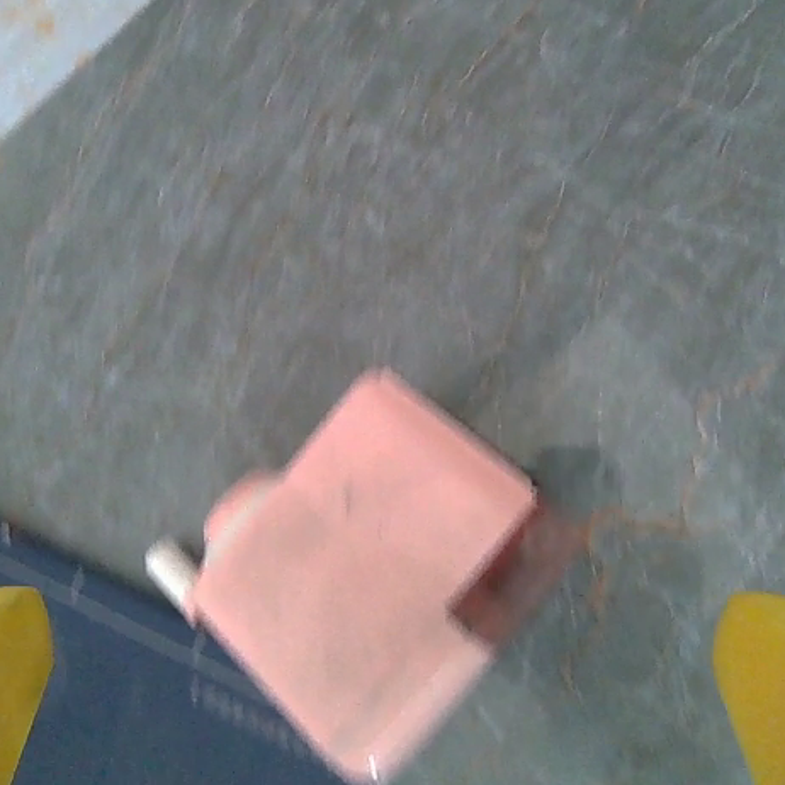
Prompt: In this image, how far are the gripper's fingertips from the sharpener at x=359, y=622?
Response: ~5.8 cm

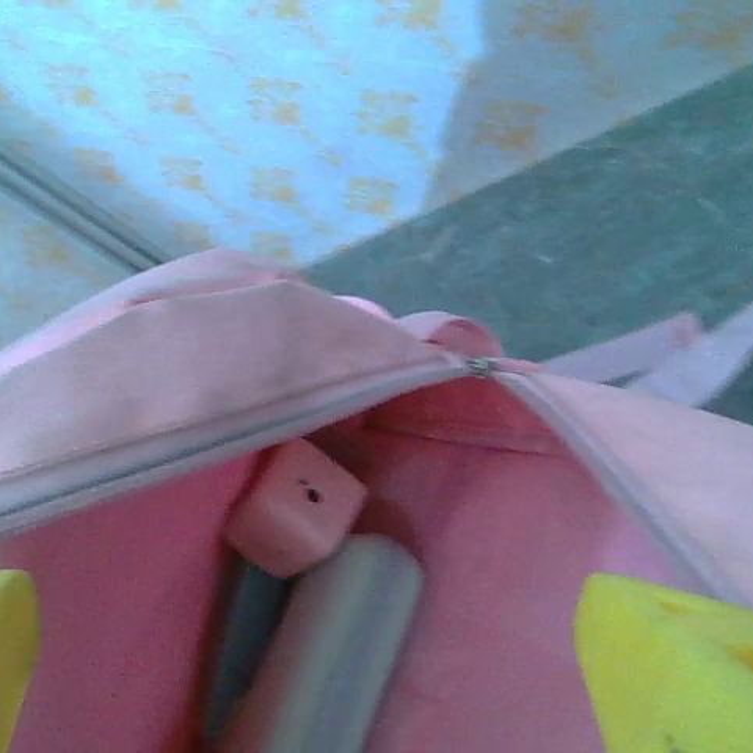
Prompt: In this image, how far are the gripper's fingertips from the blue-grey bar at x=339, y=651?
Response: ~23.2 cm

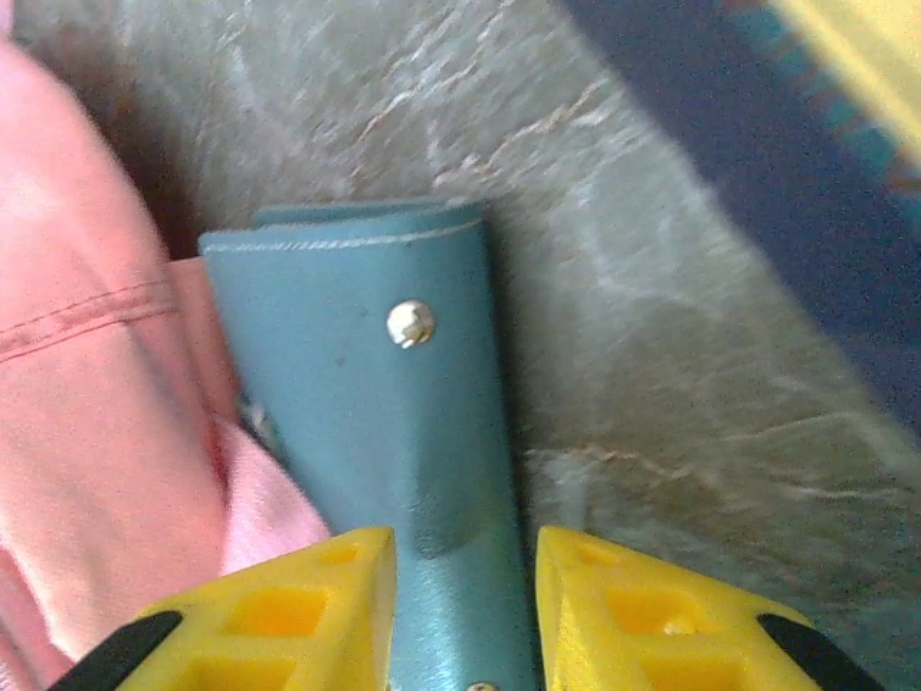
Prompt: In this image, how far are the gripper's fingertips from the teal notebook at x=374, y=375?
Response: ~3.4 cm

